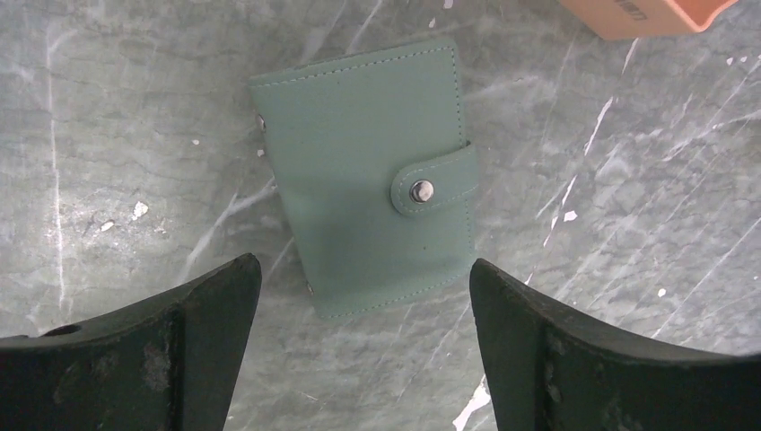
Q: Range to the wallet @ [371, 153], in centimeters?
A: Somewhere near 14.7cm.
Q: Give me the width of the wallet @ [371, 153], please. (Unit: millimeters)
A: Around 81mm across.
